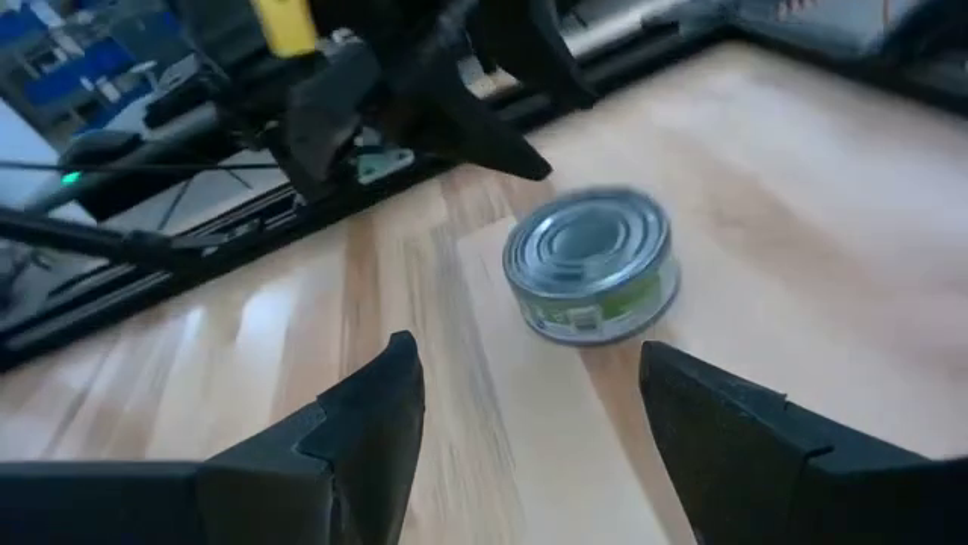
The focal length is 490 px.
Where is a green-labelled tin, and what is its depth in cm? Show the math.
Location: (590, 262)
Edges: (510, 283), (670, 251)
Span in the image = sqrt((670 - 510)**2 + (283 - 251)**2) = 163 px
Actual span ~ 7.4 cm
Depth = focal length * actual span / span in the image = 490 * 7.4 / 163 = 22.2 cm
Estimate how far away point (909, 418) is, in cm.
16.4
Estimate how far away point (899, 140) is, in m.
0.257
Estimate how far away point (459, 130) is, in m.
0.221
